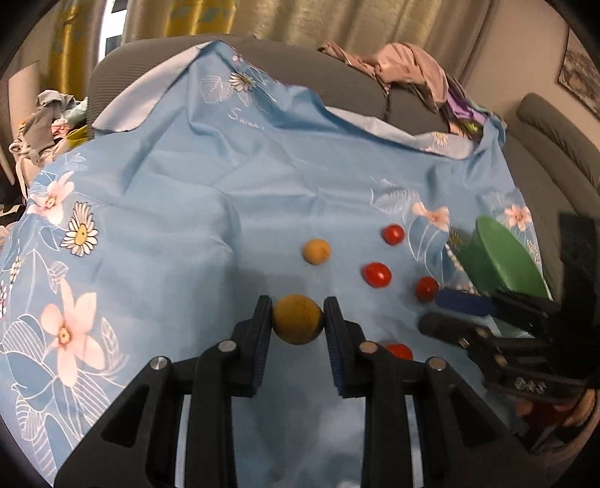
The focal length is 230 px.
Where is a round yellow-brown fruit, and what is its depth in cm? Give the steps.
Location: (297, 320)
Edge pixels: (297, 294), (297, 345)
Apparent span = 345 - 294 = 51 px
Real span ≈ 2.5 cm
Distance = focal length × real span / apparent span = 230 × 2.5 / 51 = 11.3 cm
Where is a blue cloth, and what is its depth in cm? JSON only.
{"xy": [187, 225], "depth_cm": 18.3}
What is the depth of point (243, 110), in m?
0.410
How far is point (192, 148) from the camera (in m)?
0.306
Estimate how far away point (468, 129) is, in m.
0.563
